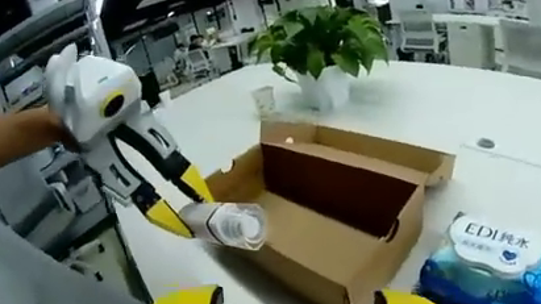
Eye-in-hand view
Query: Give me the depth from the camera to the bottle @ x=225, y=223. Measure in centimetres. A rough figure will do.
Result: 19 cm
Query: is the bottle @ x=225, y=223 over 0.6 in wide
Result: yep
